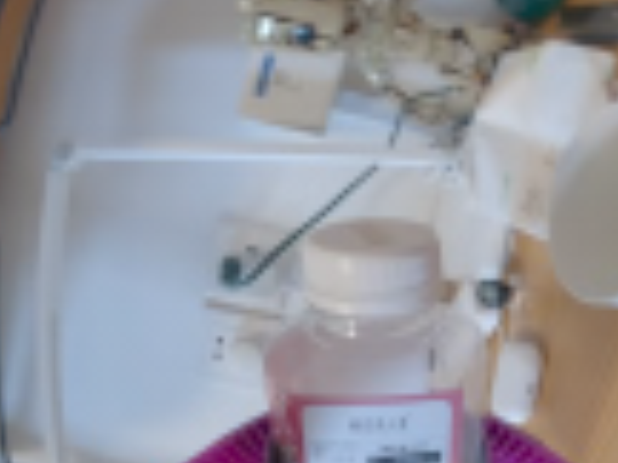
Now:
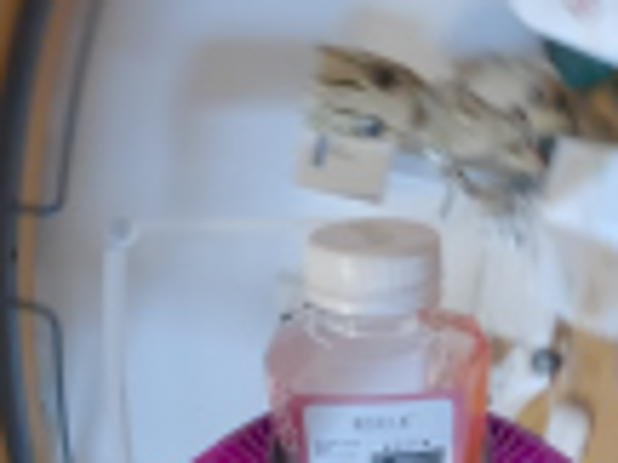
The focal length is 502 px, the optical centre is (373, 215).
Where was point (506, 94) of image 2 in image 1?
[447, 17]
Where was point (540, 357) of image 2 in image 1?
[486, 288]
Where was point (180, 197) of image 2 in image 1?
[128, 133]
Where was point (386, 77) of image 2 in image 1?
out of view
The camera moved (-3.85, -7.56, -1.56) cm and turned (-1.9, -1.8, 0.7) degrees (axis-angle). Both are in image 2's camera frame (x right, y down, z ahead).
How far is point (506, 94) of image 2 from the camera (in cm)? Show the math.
Match in image 1: (447, 17)
Lens distortion: too large to triangulate
Depth by eye: about 37.8 cm
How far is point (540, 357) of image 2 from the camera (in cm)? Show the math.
Match in image 1: (486, 288)
Lens distortion: too large to triangulate
Depth by eye: about 38.1 cm
